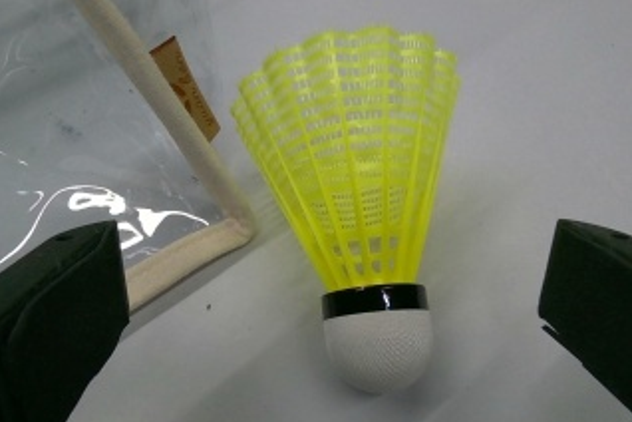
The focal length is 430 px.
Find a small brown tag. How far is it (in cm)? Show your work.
Position in the image: (167, 54)
Edge pixels: (162, 44), (210, 140)
Apparent size = √((210 − 162)² + (140 − 44)²) = 107 px
True size ≈ 3.0 cm
Distance from the camera = focal length × true size / apparent size = 430 × 3.0 / 107 = 12.1 cm
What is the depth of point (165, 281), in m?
0.127
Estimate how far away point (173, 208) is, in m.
0.149
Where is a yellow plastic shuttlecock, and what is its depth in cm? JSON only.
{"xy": [342, 108], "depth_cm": 10.2}
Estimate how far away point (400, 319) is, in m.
0.098
